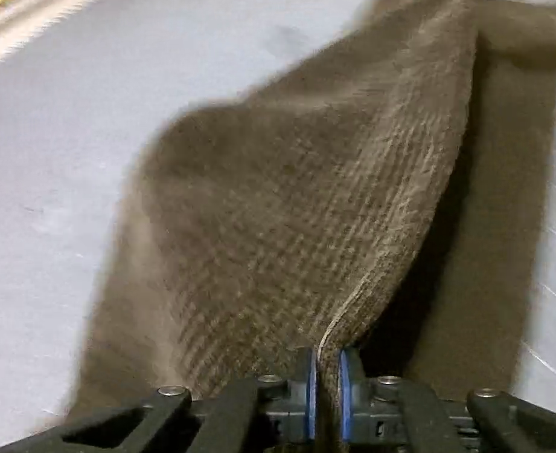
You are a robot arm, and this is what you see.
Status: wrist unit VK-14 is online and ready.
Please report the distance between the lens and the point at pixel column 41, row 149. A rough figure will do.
22 inches

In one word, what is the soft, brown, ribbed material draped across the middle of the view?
Cloth

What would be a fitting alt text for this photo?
A black gripper with blue-edged fingertips pinches a fold of brown ribbed cloth above a pale grey surface.

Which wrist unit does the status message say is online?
The wrist unit reported online is VK-14.

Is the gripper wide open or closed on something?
Closed on a fold

